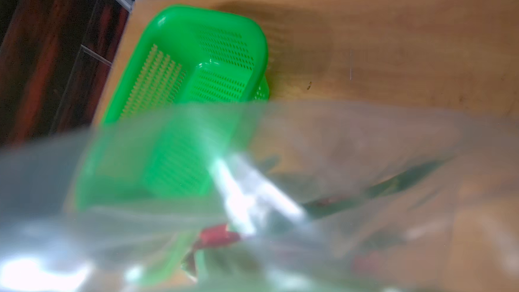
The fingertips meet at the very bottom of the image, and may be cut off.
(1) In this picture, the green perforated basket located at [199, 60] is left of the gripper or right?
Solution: That's left.
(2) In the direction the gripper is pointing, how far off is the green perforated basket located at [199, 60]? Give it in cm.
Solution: Roughly 40.2 cm ahead of the tips.
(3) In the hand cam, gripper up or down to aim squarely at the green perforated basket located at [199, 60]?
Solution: Up, in the camera frame.
